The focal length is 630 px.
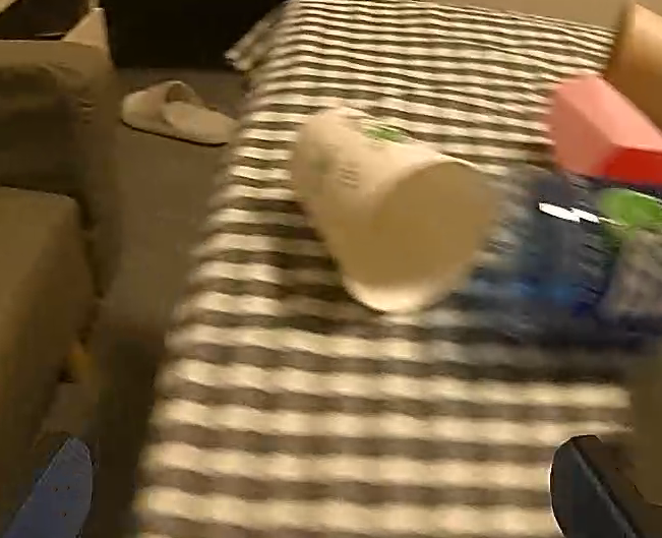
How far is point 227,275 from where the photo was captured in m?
0.28

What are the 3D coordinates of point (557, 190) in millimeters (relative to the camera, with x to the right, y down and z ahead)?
(86, -30, 226)

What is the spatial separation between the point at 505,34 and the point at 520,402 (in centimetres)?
35.5

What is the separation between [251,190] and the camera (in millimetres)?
317

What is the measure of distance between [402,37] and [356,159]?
26.4cm

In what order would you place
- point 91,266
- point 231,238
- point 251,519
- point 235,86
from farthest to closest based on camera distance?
1. point 235,86
2. point 91,266
3. point 231,238
4. point 251,519

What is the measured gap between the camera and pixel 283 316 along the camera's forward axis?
26.0 cm

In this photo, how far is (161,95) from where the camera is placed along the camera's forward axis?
1.26 metres

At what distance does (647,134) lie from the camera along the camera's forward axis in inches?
10.88

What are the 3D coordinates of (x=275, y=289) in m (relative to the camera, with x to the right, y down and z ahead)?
(-0.024, 0.009, 0.271)

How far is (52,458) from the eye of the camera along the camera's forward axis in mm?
94

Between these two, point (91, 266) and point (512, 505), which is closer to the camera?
point (512, 505)

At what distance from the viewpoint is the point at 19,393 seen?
21.96 inches

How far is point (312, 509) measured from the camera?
201mm

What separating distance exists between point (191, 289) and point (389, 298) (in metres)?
0.09

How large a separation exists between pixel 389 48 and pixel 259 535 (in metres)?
0.37

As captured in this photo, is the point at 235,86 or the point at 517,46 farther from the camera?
the point at 235,86

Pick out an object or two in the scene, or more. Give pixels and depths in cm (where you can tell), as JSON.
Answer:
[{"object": "white paper cup", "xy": [394, 213], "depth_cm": 23.9}, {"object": "blue-labelled water bottle", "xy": [617, 263]}, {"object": "checked table", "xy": [343, 487], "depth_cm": 20.7}]
